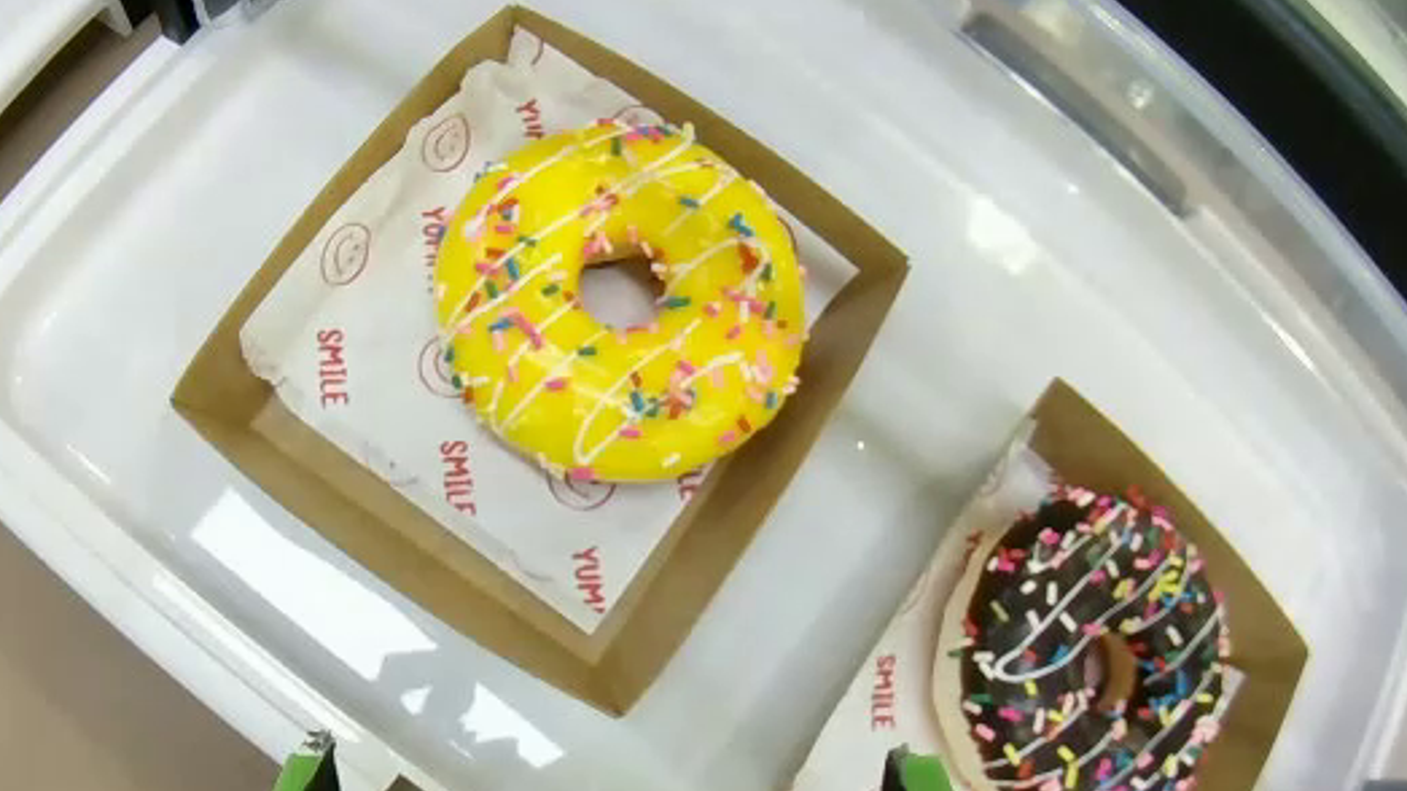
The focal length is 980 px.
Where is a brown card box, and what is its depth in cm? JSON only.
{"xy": [606, 665], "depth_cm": 23.3}
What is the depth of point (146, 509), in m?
0.233
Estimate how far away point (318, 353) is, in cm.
24.7
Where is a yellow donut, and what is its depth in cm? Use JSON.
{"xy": [649, 402], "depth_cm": 22.4}
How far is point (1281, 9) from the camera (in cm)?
6.9
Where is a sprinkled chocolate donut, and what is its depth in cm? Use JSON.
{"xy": [1085, 665], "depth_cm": 22.8}
